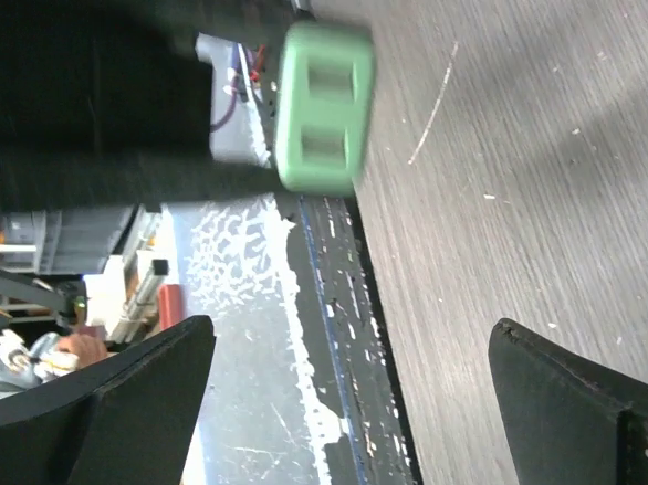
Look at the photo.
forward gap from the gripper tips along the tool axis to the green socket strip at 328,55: 54 mm.
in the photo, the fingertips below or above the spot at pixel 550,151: Below.
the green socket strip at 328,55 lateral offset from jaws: Left by 5 mm.
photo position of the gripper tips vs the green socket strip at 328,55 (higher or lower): Lower.
